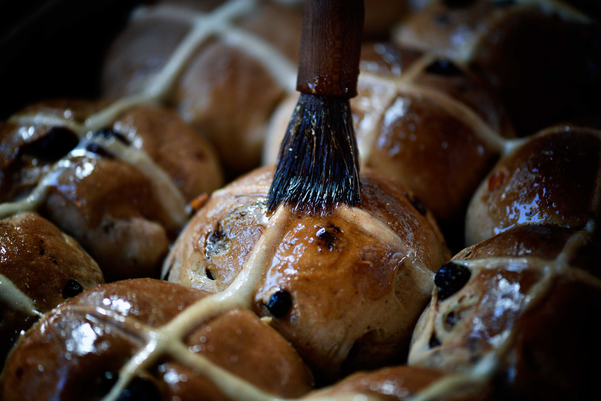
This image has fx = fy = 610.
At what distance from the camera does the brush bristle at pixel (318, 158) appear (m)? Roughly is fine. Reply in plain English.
It's 0.16 meters away.
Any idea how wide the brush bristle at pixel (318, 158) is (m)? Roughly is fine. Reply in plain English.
Around 0.02 meters, I'd say.
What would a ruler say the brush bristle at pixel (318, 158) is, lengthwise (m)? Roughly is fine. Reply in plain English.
I'd put the brush bristle at pixel (318, 158) at 0.03 meters.
